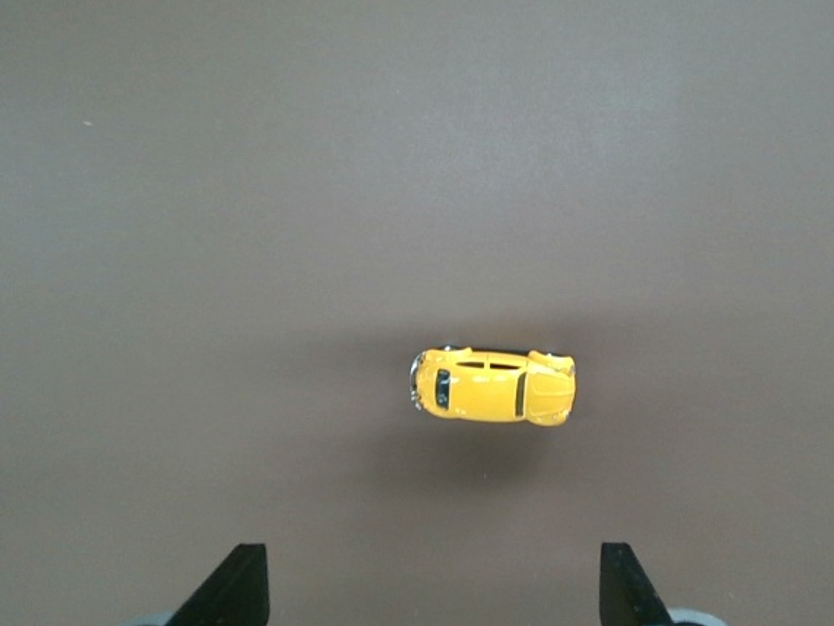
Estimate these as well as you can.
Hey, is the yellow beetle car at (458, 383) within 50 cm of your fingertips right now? Yes.
